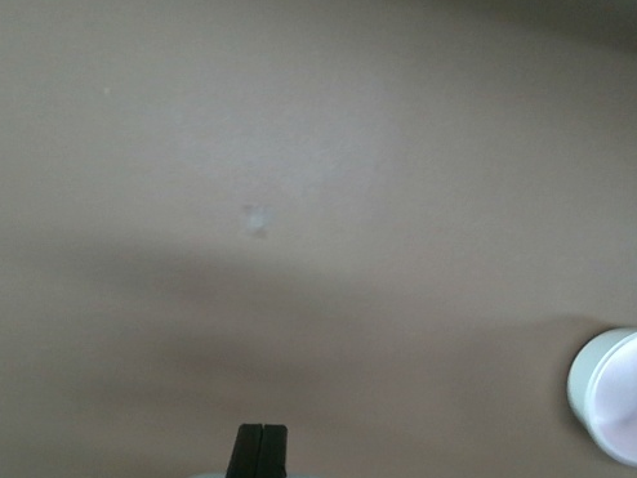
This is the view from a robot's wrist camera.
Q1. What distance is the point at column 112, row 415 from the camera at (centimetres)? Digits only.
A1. 42.7

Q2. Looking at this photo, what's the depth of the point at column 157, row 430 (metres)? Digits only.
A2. 0.433

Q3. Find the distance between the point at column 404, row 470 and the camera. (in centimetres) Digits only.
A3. 46.6

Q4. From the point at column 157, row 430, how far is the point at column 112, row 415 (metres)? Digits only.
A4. 0.042

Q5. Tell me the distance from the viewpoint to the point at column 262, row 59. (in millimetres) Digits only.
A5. 409

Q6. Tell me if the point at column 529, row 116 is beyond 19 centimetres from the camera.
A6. yes

